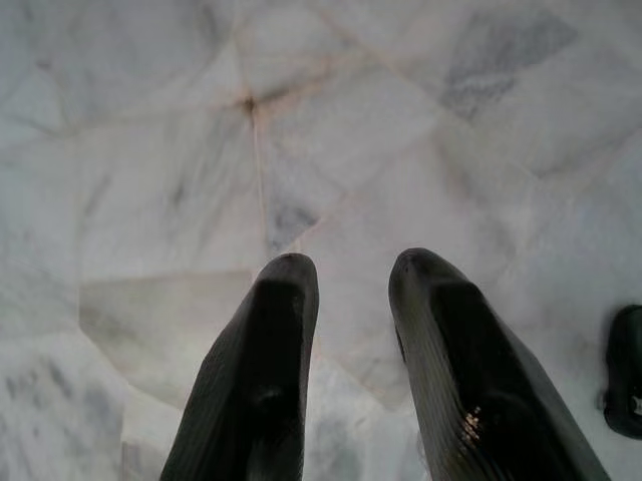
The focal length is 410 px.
Guess how far the point at (298,15) is from the lens.
=> about 80.6 cm
is the point at (341,341) closer than 90 cm to the camera
Write 1 for yes and 0 for no.
=> 1
Could you estimate how far the point at (606,372) is from the camera?
=> about 62.8 cm
How far away from the viewer does the point at (476,300) sit?
=> about 7.4 cm
How far away does the point at (363,57) sit from the point where this was shot?
=> about 75.9 cm
